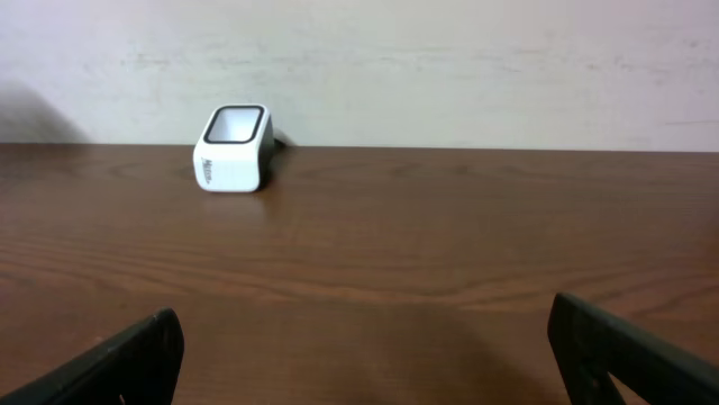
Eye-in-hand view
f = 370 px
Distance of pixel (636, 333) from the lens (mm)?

70 millimetres

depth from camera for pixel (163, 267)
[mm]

366 millimetres

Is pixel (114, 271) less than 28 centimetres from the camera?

no

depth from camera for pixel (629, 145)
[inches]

22.2 inches

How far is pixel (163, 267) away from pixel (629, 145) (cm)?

67.0 centimetres

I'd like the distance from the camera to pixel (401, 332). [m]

0.291 metres

